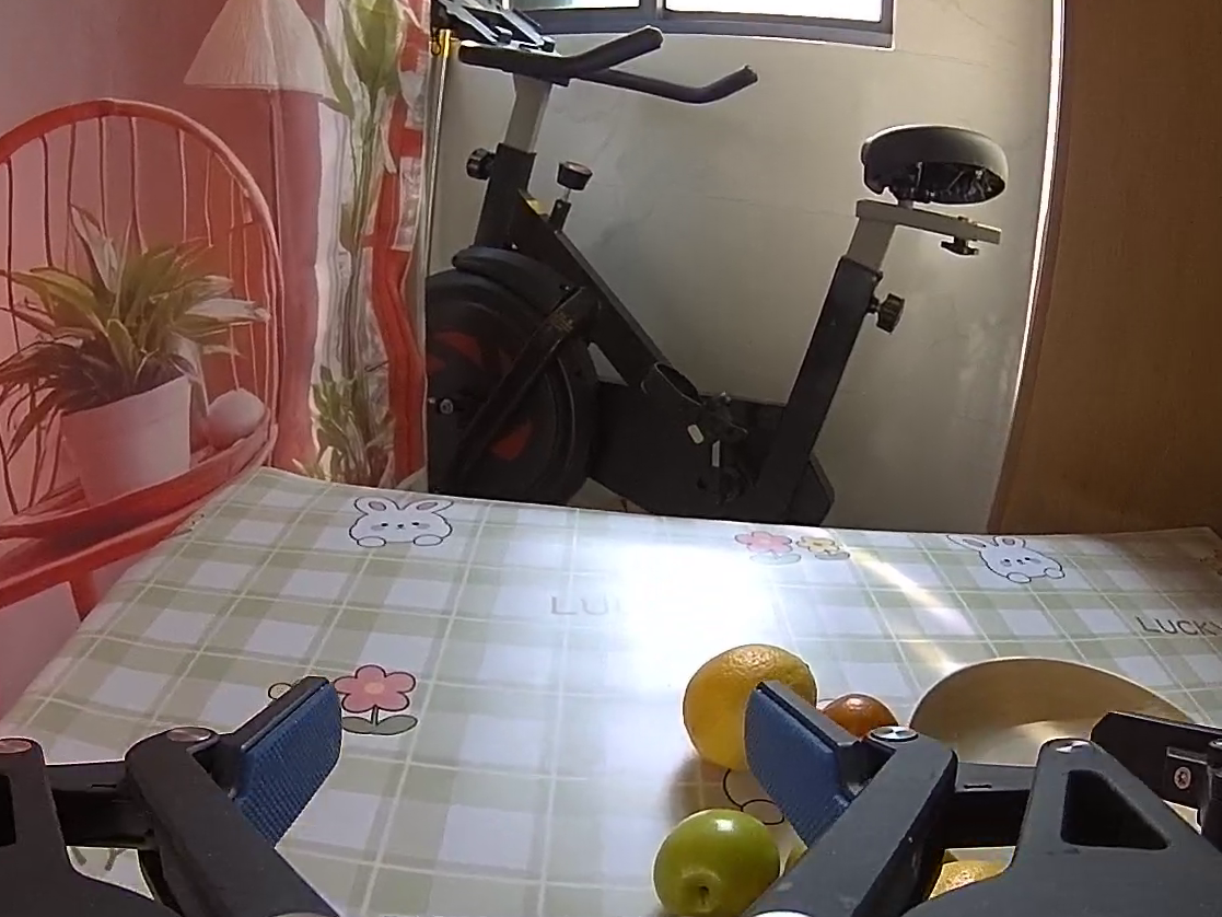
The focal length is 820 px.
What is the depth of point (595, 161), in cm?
139.5
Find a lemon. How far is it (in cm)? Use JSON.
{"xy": [718, 691], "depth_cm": 32.2}
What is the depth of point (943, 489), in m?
1.39
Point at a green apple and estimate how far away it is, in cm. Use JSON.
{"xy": [718, 859], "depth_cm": 24.6}
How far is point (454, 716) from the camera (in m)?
0.37
